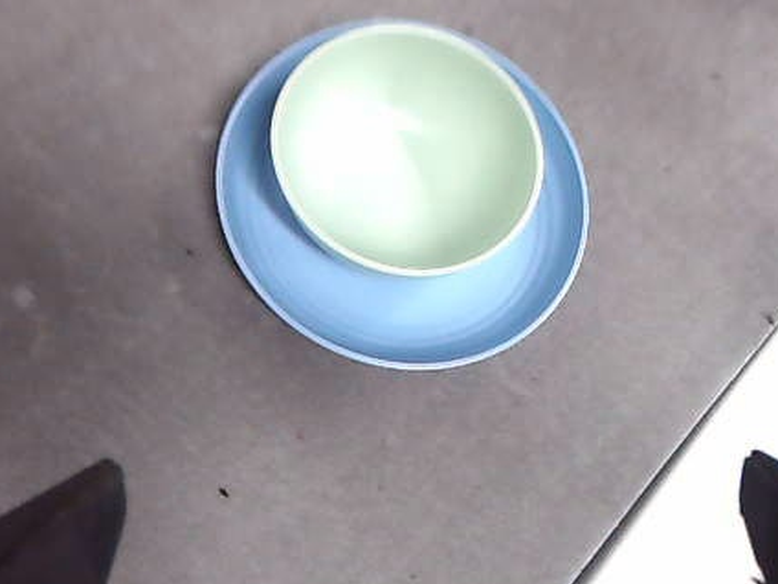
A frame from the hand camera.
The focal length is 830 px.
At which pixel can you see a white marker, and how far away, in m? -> I can't see the white marker here.
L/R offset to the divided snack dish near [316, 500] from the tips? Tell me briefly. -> I can't answer that: there isn't a divided snack dish in the photo.
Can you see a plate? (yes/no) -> Yes.
